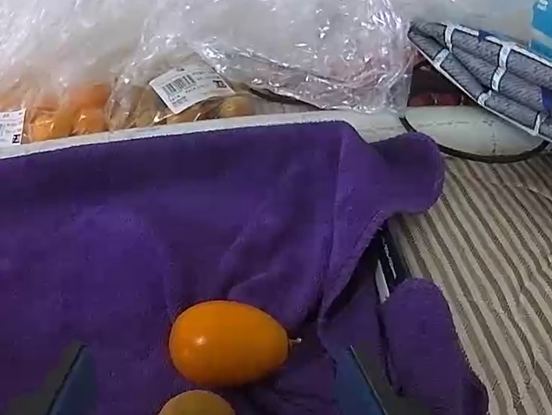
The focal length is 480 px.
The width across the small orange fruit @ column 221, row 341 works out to 0.030 m.
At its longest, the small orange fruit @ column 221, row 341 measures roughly 0.042 m.
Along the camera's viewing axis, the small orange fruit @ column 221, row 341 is 0.162 m out.
